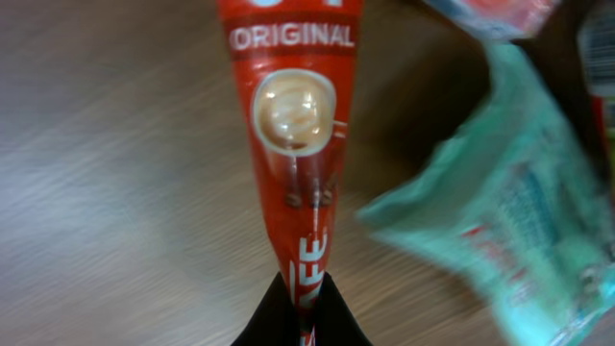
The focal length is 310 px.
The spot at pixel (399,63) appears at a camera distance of 12.1 centimeters.
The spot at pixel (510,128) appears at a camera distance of 12.5 centimeters.
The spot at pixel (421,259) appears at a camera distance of 14.7 centimeters.
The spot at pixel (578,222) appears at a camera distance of 14.2 centimeters.
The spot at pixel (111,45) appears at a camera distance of 10.9 centimeters.
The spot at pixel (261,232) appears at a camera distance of 13.5 centimeters.
